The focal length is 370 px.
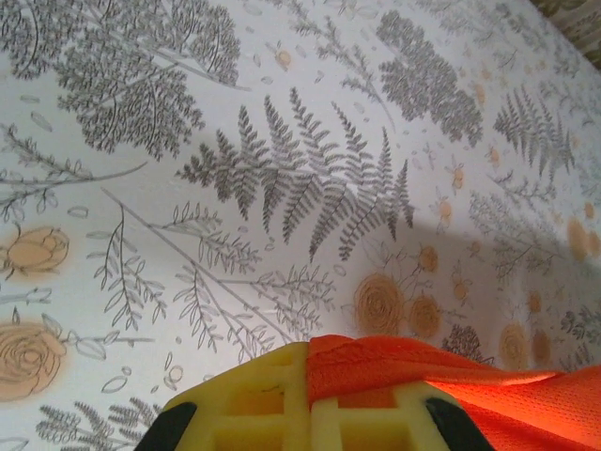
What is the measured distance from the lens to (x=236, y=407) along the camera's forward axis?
70 millimetres

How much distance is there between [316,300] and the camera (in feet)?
0.658

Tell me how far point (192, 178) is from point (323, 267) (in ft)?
0.278

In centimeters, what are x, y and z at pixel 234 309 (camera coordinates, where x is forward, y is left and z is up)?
(17.5, 3.3, -4.0)

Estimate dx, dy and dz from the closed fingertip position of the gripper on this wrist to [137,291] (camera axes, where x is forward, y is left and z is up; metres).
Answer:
(0.060, 0.072, 0.007)

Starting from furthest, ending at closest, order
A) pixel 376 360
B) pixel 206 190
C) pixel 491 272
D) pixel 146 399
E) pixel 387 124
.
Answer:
pixel 491 272 > pixel 387 124 > pixel 206 190 > pixel 146 399 > pixel 376 360

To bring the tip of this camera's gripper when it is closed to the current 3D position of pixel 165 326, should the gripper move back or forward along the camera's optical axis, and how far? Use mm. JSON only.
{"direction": "forward", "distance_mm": 64}

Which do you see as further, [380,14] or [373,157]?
[380,14]

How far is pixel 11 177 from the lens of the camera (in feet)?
0.452

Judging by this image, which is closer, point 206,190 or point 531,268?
point 206,190

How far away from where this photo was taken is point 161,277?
160mm

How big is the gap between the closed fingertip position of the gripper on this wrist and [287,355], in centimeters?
1.3

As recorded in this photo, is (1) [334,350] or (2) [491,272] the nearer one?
(1) [334,350]

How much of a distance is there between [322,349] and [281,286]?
10.7 cm

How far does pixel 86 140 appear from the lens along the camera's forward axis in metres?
0.154

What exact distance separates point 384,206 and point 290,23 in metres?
0.128

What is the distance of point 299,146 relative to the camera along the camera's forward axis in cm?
21.1

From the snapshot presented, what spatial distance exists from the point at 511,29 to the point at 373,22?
0.214 metres

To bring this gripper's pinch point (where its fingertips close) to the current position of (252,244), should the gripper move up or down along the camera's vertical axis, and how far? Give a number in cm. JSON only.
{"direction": "up", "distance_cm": 2.5}

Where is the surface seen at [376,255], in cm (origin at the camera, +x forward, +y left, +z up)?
(22.8, -4.5, -1.8)

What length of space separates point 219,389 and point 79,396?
0.104 metres

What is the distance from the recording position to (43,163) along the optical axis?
0.144 meters

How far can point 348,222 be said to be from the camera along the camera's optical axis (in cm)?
22.2

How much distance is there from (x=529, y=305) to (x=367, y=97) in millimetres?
225

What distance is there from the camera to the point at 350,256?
0.714 ft

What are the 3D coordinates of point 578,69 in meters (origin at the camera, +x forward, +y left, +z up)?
(0.464, -0.353, 0.200)

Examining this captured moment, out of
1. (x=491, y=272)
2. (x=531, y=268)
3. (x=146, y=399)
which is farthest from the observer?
(x=531, y=268)
